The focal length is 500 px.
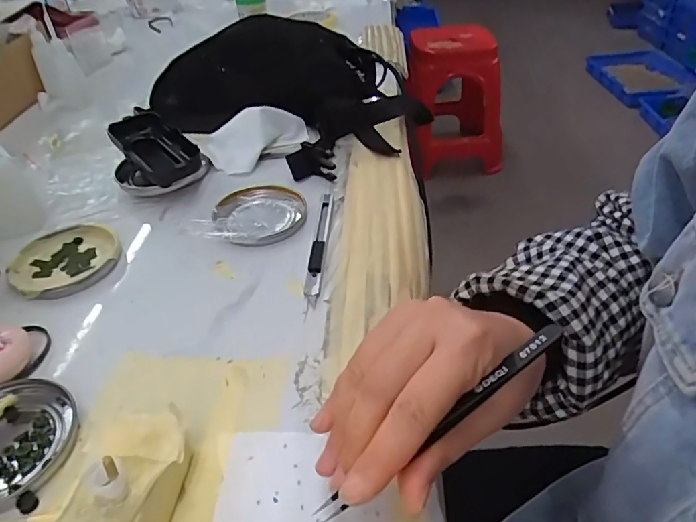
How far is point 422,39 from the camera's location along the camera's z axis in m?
1.812

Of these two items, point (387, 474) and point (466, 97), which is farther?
point (466, 97)

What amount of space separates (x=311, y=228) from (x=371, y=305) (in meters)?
0.108

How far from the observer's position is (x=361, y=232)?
1.318 ft

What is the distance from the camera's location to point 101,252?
0.407 m

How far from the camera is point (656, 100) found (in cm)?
229.6

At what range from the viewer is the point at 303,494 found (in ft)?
0.812

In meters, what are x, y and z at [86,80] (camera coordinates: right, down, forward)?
(-0.377, -0.259, 0.718)

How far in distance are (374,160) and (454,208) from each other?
1.467 meters

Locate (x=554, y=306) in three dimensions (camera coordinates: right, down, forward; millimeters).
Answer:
(111, 24, 269)

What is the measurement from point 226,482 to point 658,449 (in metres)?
0.208

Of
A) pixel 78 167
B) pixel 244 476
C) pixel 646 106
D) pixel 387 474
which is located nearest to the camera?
pixel 387 474

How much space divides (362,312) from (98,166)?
0.363m

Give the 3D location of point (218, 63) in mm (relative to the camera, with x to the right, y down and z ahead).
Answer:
(-158, -241, 611)

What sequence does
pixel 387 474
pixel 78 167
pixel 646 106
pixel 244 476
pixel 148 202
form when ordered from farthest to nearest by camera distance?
pixel 646 106 → pixel 78 167 → pixel 148 202 → pixel 244 476 → pixel 387 474

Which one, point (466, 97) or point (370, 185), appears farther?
point (466, 97)

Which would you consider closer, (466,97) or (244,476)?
(244,476)

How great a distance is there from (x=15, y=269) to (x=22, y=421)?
152 millimetres

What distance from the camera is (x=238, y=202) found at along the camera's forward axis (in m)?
0.449

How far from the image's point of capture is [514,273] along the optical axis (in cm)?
30.6

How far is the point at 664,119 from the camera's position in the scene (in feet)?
7.171

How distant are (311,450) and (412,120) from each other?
1.238ft

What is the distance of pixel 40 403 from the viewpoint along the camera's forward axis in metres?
0.298
